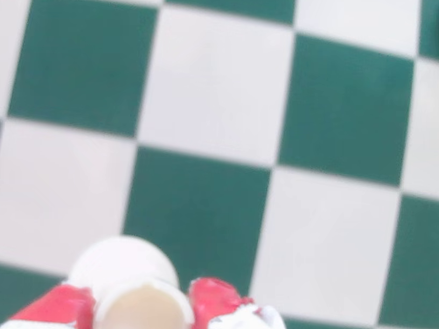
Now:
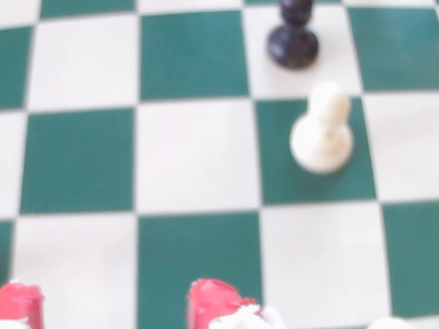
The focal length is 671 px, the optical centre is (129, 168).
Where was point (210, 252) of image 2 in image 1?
out of view
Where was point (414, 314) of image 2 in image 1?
out of view
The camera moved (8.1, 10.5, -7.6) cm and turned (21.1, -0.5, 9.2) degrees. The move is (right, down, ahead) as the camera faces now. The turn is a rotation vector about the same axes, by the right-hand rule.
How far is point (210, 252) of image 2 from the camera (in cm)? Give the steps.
In image 1: out of view, so can't triangulate
Estimated depth ≈ 19.3 cm
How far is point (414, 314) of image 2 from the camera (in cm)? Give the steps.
In image 1: out of view, so can't triangulate
Estimated depth ≈ 17.5 cm
